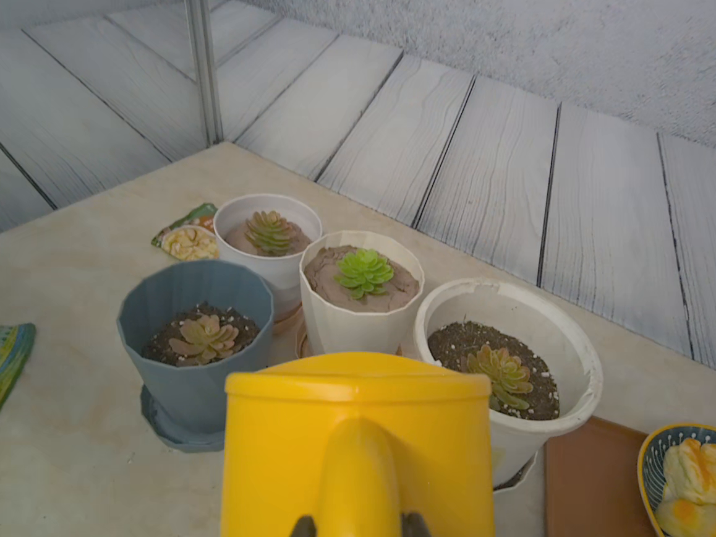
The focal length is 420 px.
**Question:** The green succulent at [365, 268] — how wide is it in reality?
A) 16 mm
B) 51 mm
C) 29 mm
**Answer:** B

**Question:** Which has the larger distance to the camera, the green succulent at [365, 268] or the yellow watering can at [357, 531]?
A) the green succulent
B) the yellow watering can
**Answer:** A

